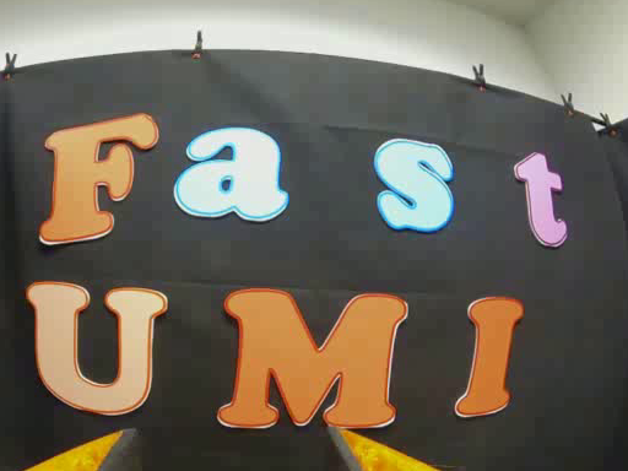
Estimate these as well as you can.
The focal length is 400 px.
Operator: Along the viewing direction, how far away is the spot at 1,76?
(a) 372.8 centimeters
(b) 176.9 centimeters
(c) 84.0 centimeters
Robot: (c)
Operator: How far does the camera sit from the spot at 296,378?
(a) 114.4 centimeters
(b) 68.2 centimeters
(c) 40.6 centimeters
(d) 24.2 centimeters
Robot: (b)
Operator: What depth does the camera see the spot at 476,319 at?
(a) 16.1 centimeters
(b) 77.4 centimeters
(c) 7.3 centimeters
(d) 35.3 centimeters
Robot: (b)
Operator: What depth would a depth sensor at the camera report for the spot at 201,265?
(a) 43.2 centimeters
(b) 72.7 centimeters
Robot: (b)
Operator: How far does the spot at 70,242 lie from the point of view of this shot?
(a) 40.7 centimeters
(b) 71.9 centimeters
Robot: (b)
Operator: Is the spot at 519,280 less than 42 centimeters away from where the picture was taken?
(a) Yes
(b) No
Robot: (b)
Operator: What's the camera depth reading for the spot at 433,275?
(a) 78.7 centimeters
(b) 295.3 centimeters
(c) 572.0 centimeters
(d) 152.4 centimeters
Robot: (a)
